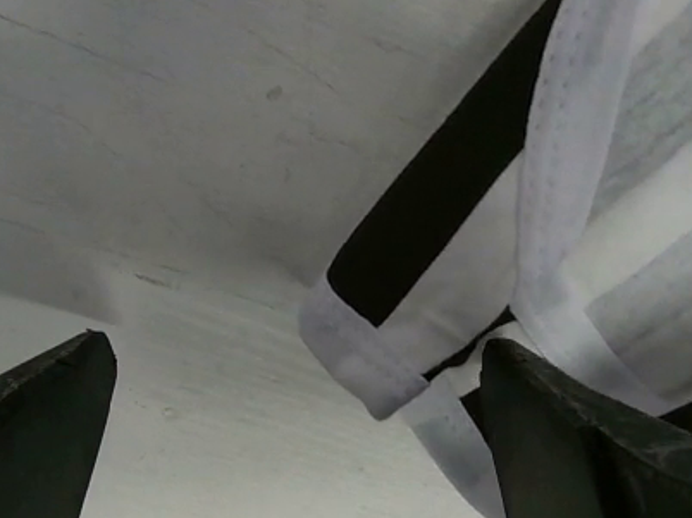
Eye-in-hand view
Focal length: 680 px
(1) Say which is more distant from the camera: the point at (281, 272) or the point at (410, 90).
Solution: the point at (281, 272)
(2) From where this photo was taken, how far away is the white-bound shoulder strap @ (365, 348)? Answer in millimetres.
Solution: around 150 mm
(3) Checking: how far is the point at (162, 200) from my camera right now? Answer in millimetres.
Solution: around 137 mm
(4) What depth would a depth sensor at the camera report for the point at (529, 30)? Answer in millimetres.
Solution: around 117 mm
